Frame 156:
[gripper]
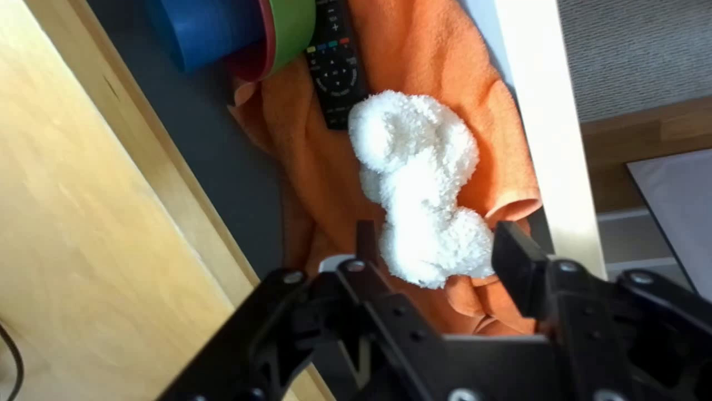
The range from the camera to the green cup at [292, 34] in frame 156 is 31cm.
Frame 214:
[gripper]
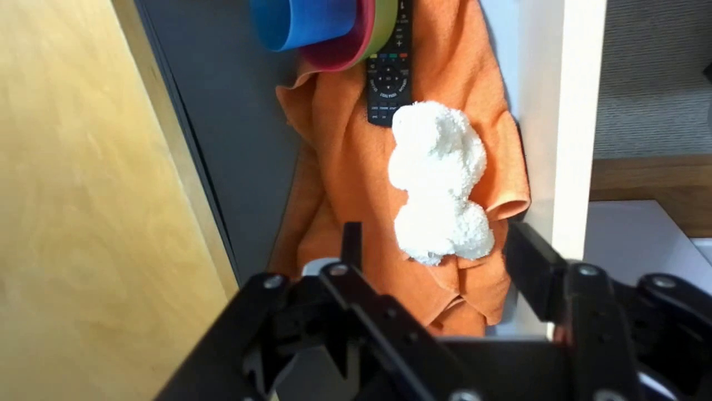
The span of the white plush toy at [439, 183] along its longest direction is 15cm.
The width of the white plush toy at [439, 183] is 9cm.
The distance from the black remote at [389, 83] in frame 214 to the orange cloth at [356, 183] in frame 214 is 11cm.
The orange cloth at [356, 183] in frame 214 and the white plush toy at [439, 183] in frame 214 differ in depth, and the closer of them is the white plush toy.
